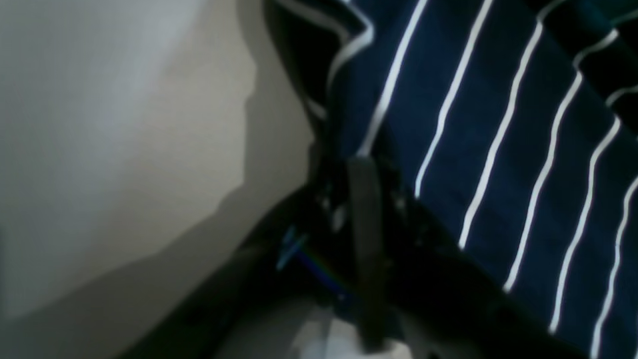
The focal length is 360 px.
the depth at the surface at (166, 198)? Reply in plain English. Looks like 10 centimeters.
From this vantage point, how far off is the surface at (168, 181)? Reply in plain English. Estimated at 10 centimeters.
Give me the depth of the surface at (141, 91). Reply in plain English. 10 centimeters.
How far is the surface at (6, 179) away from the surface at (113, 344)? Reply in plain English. It's about 4 centimeters.
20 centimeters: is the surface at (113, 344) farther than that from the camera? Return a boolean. false
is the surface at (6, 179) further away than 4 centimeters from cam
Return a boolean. true
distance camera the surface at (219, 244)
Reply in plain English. Roughly 10 centimeters.
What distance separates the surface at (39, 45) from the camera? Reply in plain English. That's 9 centimeters.
